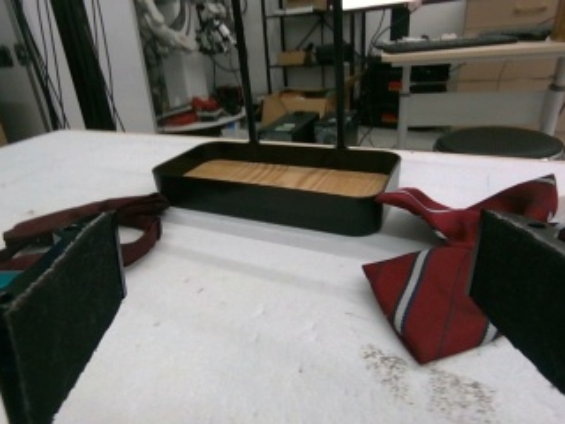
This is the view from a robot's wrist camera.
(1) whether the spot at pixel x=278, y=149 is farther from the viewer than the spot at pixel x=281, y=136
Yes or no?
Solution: no
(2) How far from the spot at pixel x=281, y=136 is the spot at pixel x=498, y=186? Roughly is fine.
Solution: 136 centimetres
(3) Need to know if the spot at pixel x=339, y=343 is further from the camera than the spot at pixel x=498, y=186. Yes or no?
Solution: no
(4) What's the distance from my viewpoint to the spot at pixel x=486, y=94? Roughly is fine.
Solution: 166 centimetres
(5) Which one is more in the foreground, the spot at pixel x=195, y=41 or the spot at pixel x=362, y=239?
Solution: the spot at pixel x=362, y=239
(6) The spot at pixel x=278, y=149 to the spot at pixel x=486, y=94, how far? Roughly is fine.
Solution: 161 centimetres
